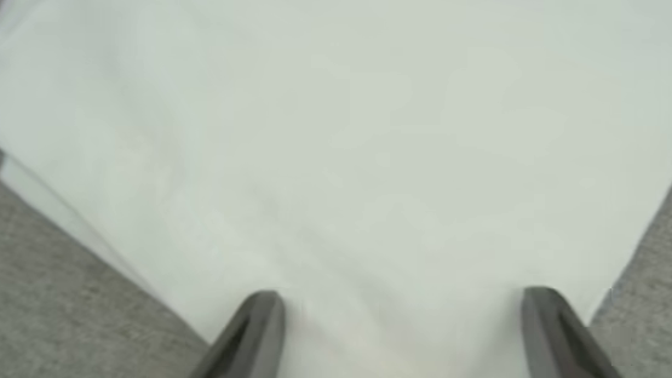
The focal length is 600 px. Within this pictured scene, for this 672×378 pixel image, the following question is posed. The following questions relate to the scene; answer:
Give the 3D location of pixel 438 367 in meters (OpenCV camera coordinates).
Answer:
(0.018, 0.031, 0.100)

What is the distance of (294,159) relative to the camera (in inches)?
4.48

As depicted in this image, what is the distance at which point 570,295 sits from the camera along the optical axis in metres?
0.104

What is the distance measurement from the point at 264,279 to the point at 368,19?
5.5 cm

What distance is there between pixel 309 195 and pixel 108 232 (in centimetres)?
3.6

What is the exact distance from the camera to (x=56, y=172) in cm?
10.8

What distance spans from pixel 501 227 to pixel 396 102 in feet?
0.103

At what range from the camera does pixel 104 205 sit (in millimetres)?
108

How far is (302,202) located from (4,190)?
0.187ft

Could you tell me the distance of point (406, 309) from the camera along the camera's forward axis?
104 millimetres

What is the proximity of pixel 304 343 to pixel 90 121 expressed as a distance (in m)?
0.055

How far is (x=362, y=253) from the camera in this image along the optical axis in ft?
0.352

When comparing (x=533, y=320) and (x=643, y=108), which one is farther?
(x=643, y=108)

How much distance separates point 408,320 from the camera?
0.103 m

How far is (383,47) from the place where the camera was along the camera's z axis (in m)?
0.120

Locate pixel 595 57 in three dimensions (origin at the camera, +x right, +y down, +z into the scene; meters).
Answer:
(0.051, -0.026, 0.117)

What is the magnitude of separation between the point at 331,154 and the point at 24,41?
5.8 centimetres

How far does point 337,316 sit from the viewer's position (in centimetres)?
10.5

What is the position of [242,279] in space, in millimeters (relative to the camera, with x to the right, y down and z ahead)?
(-17, 16, 107)

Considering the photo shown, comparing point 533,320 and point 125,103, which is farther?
point 125,103
